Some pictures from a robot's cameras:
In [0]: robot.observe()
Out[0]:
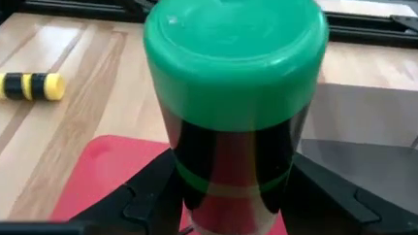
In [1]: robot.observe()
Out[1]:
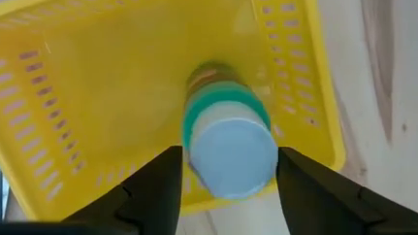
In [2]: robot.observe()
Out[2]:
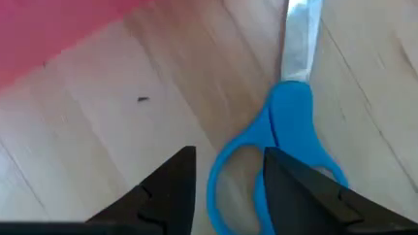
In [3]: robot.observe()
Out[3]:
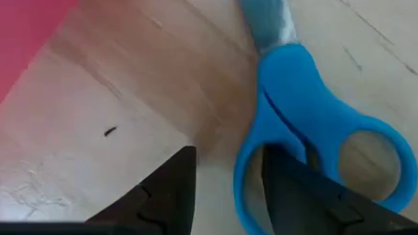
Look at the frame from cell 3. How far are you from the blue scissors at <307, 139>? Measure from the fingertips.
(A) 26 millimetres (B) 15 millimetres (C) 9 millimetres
A
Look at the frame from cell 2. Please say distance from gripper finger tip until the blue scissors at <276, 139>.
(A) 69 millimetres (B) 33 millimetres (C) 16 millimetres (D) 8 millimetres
B
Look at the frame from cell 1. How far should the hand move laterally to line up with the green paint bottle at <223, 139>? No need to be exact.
4 millimetres left.
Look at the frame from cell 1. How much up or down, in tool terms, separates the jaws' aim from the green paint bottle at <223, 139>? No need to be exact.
13 millimetres up.
